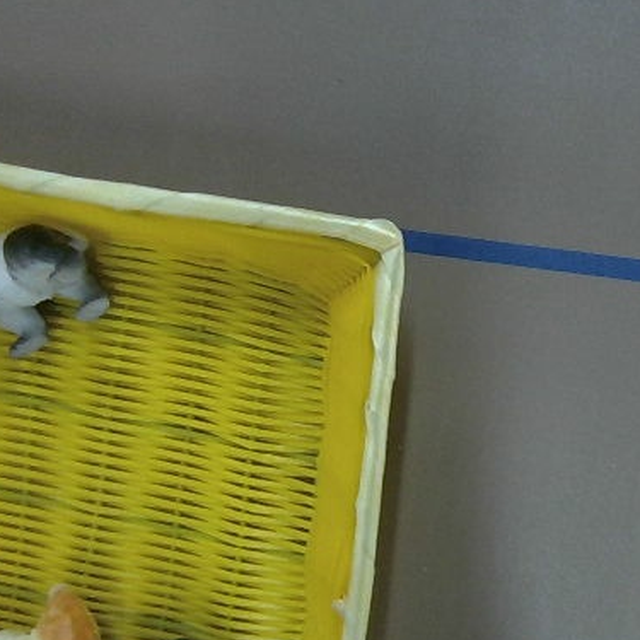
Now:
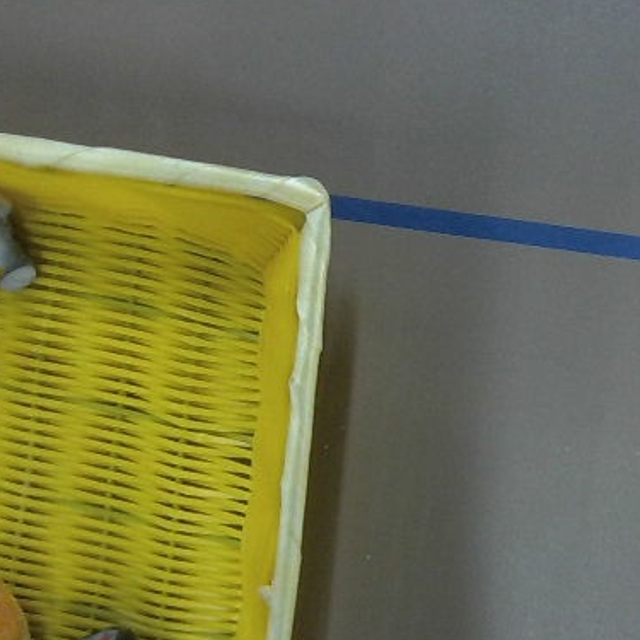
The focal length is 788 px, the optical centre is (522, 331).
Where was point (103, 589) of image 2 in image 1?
[171, 603]
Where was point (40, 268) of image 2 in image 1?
[112, 299]
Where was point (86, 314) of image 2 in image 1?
[156, 342]
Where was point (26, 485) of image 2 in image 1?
[97, 504]
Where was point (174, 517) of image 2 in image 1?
[241, 534]
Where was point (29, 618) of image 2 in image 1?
[101, 631]
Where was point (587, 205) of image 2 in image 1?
[632, 235]
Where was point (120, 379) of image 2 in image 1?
[188, 403]
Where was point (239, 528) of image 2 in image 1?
[303, 543]
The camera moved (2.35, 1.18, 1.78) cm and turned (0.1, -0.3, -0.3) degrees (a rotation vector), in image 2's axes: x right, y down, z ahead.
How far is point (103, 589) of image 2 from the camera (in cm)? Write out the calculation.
Match in image 1: (171, 603)
Lens distortion: small
With the camera's turn undone = (171, 603) rotated by (-0.1, 0.3, 0.3) degrees = (174, 602)
Parallax in x = 174 - 103 = 71 px
Pixels from centre = 174 - 522 = -348 px
Depth = (focal length * move right - pixels from centre * move ahead) / parallax = (788 * 2.35 - (-348) * 1.78) / 71 = (1851.8 - (-619.44)) / 71 = 2471.24 / 71 = 34.8 cm
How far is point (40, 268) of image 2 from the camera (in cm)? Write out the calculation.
Match in image 1: (112, 299)
Lens distortion: small
With the camera's turn undone = (112, 299) rotated by (-0.1, 0.3, 0.3) degrees = (117, 298)
Parallax in x = 117 - 40 = 77 px
Pixels from centre = 117 - 522 = -405 px
Depth = (focal length * move right - pixels from centre * move ahead) / parallax = (788 * 2.35 - (-405) * 1.78) / 77 = (1851.8 - (-720.9)) / 77 = 2572.7 / 77 = 33.4 cm
